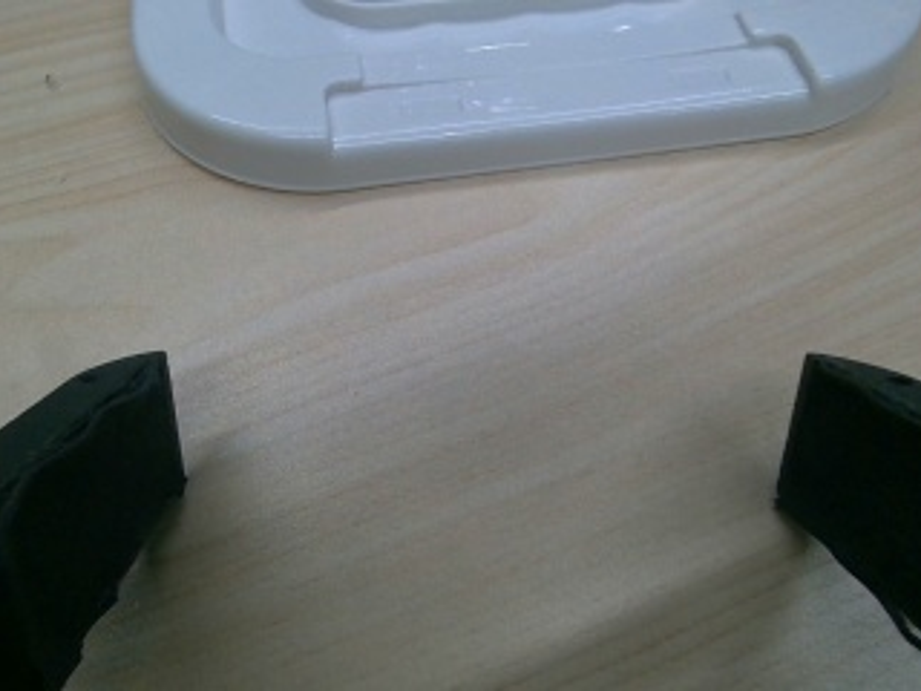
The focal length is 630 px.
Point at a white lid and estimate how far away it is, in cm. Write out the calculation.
Pixel: (505, 87)
Endpoints: (148, 96), (882, 96)
Size in pixels = 882 − 148 = 734 px
Physical size ≈ 14.6 cm
Depth = focal length × physical size / size in pixels = 630 × 14.6 / 734 = 12.5 cm
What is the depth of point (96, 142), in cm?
12.9
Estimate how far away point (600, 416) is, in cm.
10.2
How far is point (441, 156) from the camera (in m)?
0.12
